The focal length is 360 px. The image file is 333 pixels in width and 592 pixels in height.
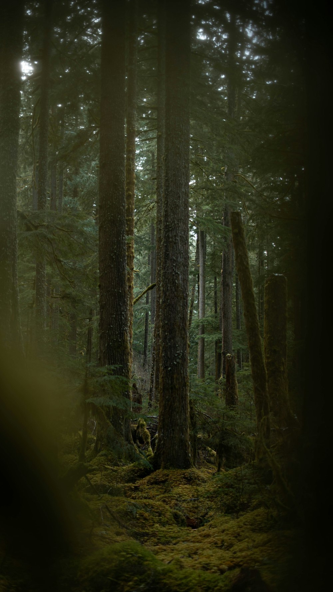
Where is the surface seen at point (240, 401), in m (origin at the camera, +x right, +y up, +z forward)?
(2.53, -3.61, 12.22)

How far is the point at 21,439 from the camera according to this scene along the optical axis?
292 centimetres

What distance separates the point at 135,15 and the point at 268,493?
11742mm

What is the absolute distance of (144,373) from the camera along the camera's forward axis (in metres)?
27.0

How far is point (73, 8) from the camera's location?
325 inches

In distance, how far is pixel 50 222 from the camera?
10.2m

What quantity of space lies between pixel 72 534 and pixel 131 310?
7562 mm

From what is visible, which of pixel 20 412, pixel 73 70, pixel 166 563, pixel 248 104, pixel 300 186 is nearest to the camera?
pixel 300 186

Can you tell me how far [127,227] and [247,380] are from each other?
24.2ft

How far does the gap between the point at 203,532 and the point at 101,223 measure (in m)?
5.80

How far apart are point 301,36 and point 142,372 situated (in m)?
27.0

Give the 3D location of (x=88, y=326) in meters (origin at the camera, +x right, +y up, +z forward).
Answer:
(-2.62, -1.01, 11.91)

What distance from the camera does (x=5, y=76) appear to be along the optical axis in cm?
700

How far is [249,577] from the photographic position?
1852 millimetres

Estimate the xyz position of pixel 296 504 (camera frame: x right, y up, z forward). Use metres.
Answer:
(0.79, -1.27, 2.17)

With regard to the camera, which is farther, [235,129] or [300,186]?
[235,129]

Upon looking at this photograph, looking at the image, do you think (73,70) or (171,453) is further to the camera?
(73,70)

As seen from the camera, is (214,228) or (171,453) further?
(214,228)

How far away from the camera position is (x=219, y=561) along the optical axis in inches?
98.1

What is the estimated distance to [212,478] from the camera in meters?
5.75

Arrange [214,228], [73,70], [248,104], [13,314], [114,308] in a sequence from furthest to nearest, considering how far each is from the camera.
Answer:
[214,228]
[248,104]
[73,70]
[114,308]
[13,314]

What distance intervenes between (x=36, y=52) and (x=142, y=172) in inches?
377

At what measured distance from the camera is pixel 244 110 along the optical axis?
14492 millimetres
